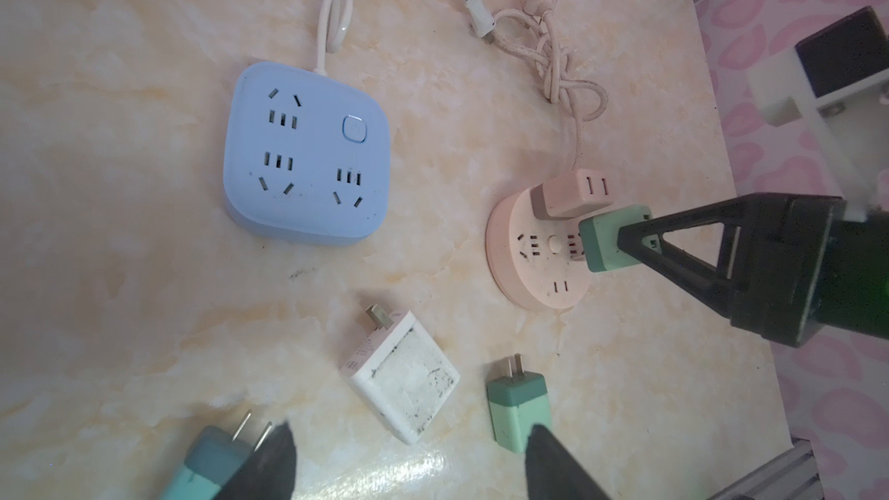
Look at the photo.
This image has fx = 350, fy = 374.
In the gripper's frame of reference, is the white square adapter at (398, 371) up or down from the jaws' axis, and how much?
down 2.7 inches
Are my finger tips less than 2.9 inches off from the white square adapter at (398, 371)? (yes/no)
no
